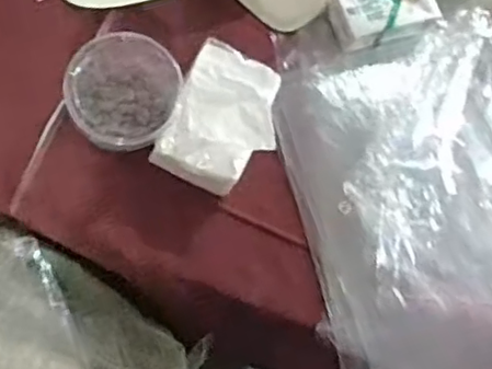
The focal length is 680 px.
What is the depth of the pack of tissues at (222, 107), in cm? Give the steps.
Endpoints: (256, 61), (194, 186)
True size ≈ 14.4 cm
Apparent size = √((256 - 194)² + (186 - 61)²) = 140 px
Depth = focal length × true size / apparent size = 680 × 14.4 / 140 = 69.9 cm
